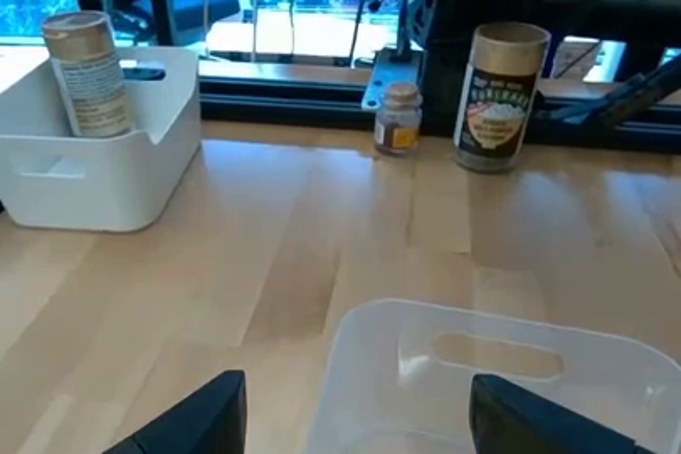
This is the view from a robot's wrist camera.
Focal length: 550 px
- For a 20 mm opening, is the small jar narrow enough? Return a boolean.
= False
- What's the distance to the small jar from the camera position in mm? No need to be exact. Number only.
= 492
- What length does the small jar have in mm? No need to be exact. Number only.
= 63
